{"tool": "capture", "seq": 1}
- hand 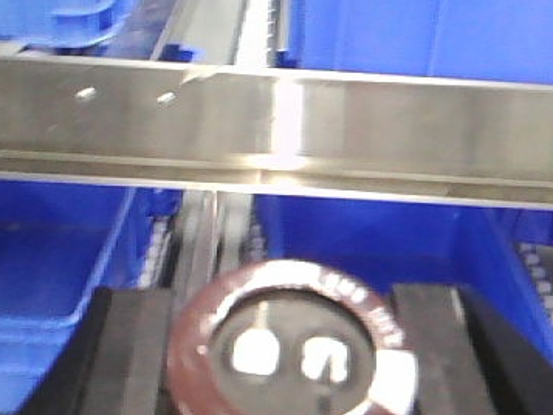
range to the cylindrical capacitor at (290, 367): 9 centimeters
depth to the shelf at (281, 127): 56 centimeters
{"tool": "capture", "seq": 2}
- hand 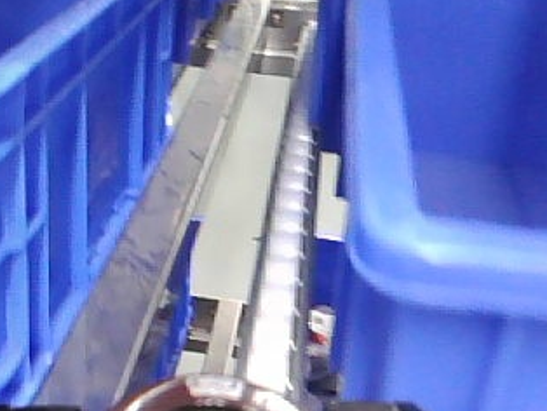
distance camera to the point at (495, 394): 26 centimeters
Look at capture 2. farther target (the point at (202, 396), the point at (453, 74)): The point at (453, 74)
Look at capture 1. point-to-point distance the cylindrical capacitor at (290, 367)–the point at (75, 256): 110 centimeters
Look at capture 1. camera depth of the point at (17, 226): 120 centimeters
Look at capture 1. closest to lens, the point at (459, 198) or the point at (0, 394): The point at (459, 198)
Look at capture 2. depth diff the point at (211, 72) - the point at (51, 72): 48 centimeters
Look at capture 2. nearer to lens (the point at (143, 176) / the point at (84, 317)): The point at (84, 317)
